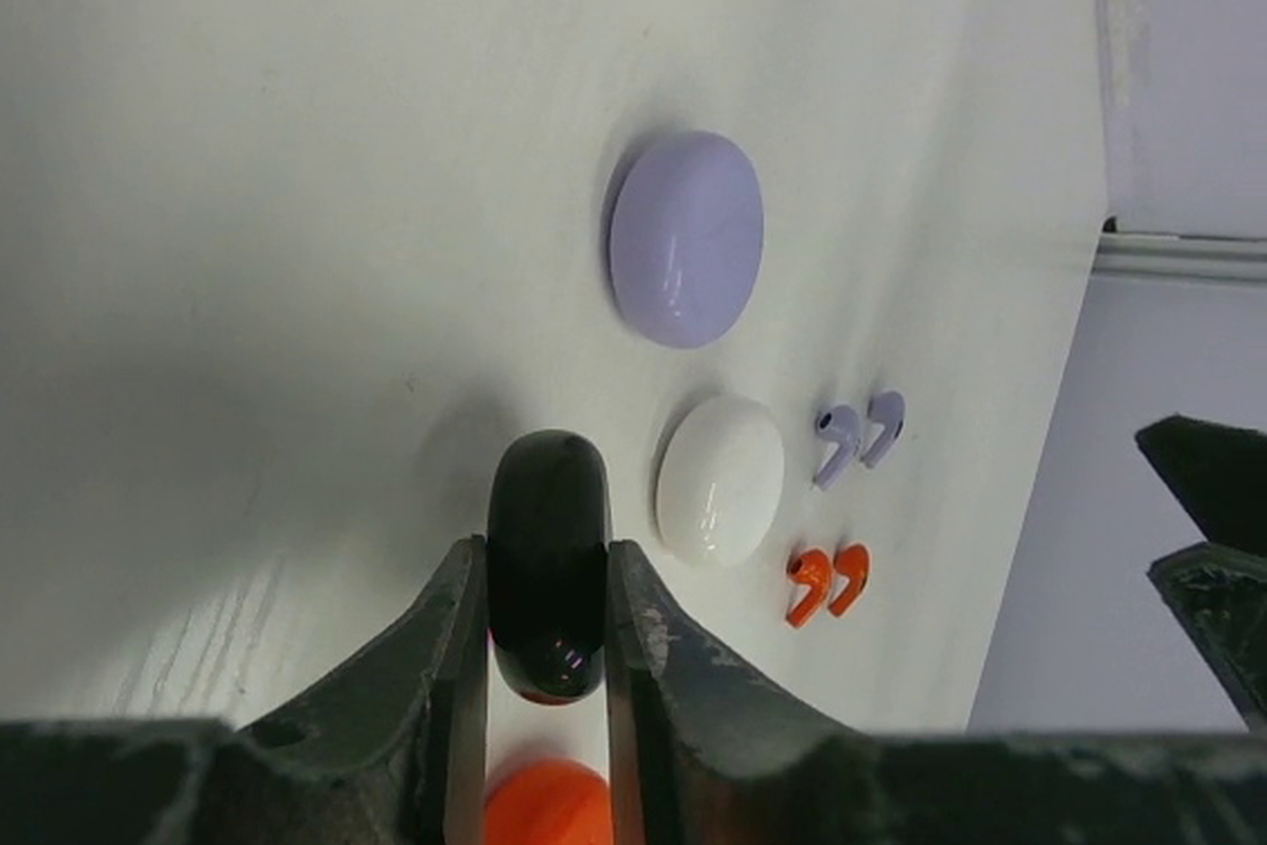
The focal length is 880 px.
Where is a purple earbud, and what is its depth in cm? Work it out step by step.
Location: (841, 425)
Edges: (836, 480), (839, 406)
Size in pixels = sqrt((839 - 836)^2 + (480 - 406)^2) = 74 px
Real size ≈ 2.8 cm
Distance = focal length * real size / size in pixels = 880 * 2.8 / 74 = 33.3 cm
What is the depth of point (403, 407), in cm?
15.8
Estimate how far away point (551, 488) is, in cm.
14.3
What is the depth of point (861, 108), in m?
0.296
